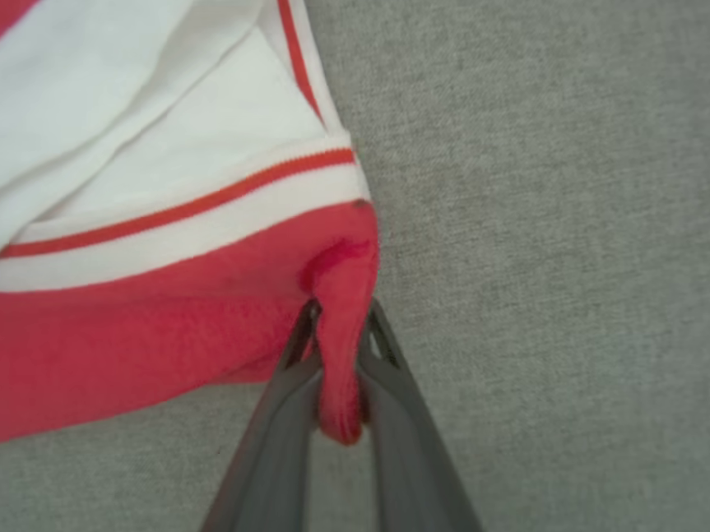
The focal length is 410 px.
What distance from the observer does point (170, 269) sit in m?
0.089

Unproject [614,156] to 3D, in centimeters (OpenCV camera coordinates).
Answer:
(6.9, -2.9, 11.2)

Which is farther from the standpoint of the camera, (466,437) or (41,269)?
(466,437)

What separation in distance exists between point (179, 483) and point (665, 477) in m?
0.131

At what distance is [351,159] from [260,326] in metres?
0.046

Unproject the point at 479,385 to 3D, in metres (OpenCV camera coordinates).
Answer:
(0.033, 0.031, 0.109)

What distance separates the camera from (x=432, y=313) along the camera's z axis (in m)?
0.109

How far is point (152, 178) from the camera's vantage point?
94 mm

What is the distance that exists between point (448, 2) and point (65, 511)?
17.8 centimetres

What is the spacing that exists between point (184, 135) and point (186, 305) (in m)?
0.042

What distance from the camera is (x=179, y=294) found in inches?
3.75

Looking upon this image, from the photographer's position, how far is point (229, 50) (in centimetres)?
9.9

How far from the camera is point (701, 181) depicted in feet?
0.370

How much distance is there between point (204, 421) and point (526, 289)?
93mm

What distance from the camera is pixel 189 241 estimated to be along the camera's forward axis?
8.8cm

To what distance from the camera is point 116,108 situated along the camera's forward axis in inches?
3.63

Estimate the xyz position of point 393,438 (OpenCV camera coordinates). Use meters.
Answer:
(0.006, 0.028, 0.065)

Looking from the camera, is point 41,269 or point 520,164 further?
point 520,164

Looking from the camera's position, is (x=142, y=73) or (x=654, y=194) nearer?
(x=142, y=73)

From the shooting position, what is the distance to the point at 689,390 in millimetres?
111

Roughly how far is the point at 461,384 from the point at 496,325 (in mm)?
18
